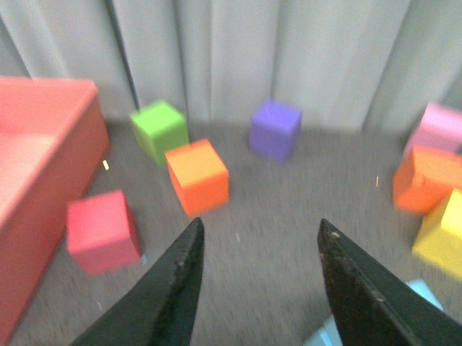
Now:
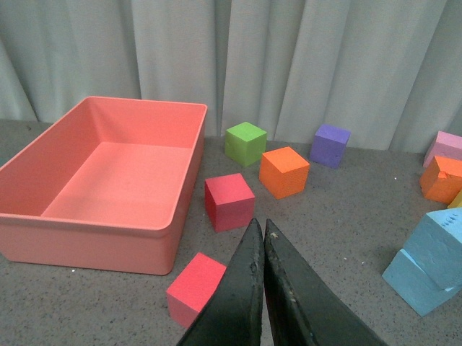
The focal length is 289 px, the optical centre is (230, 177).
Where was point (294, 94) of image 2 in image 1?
[222, 60]
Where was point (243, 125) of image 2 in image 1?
[157, 106]
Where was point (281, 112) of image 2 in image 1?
[212, 86]
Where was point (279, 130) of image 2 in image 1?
[214, 106]
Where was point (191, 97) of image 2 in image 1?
[88, 70]
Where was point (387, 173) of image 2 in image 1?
[351, 166]
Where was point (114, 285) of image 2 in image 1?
out of view
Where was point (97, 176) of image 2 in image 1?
out of view
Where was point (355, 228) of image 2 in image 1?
[285, 261]
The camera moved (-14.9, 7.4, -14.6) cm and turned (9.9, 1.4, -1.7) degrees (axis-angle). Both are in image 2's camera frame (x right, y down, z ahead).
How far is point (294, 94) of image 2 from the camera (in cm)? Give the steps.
Match in image 1: (222, 60)
Lens distortion: small
With the camera's turn undone = (222, 60) rotated by (-9.9, -1.4, 1.7) degrees = (218, 114)
Parallax in x = 218 - 294 = -76 px
Pixels from centre = 218 - 230 = -12 px
Depth = (focal length × move right - pixels from centre × move ahead) / parallax = (289 × (-14.9) - (-12) × (-14.6)) / (-76) = (-4306.1 - 175.2) / (-76) = -4481.3 / (-76) = 59.0 cm
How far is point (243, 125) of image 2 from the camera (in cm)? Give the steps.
Match in image 1: (157, 106)
Lens distortion: small
With the camera's turn undone = (157, 106) rotated by (-9.9, -1.4, 1.7) degrees = (153, 155)
Parallax in x = 153 - 243 = -90 px
Pixels from centre = 153 - 230 = -77 px
Depth = (focal length × move right - pixels from centre × move ahead) / parallax = (289 × (-14.9) - (-77) × (-14.6)) / (-90) = (-4306.1 - 1124.2) / (-90) = -5430.3 / (-90) = 60.3 cm
